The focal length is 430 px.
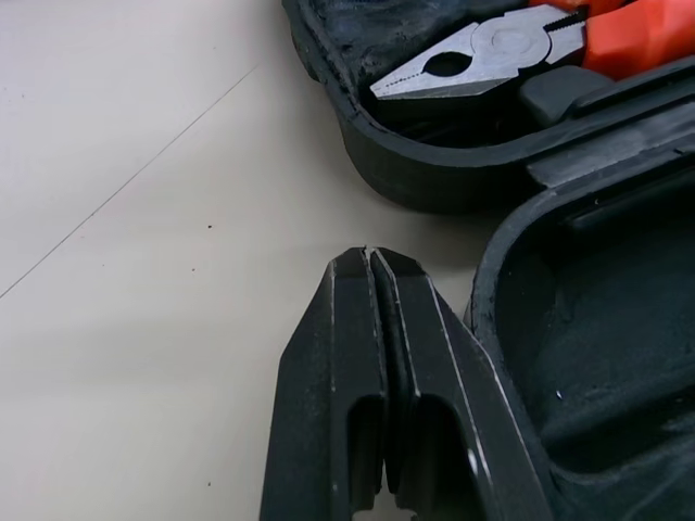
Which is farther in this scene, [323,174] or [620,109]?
[323,174]

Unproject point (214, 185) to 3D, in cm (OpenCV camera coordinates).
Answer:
(-4.4, -2.4, 13.9)

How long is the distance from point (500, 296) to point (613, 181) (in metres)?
0.034

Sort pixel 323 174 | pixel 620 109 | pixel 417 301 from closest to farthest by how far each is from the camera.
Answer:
pixel 417 301, pixel 620 109, pixel 323 174

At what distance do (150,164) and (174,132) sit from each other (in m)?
0.015

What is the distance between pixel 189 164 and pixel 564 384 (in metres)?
0.130

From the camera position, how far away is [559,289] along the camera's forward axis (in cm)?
10.0

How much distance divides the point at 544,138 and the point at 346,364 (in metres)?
0.070

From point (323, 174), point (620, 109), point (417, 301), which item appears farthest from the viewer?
point (323, 174)

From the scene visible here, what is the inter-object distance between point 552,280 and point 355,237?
50 millimetres

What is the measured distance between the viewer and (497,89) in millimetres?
111

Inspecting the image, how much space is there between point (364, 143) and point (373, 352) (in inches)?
2.45

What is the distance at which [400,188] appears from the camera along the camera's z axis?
0.111 m

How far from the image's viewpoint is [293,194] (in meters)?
0.128

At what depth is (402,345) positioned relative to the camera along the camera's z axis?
6.4cm

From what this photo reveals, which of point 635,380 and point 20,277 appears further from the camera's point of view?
point 20,277

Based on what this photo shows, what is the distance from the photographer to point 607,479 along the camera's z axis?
0.066 meters

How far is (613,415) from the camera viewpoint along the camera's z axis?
8.4 cm

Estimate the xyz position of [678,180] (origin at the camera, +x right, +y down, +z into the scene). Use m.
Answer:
(0.072, -0.017, 0.093)

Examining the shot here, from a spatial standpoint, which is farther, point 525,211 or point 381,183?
point 381,183

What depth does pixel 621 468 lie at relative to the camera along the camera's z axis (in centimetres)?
6.7

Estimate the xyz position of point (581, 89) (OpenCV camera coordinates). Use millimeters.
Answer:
(56, -41, 103)

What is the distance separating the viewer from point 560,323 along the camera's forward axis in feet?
0.318
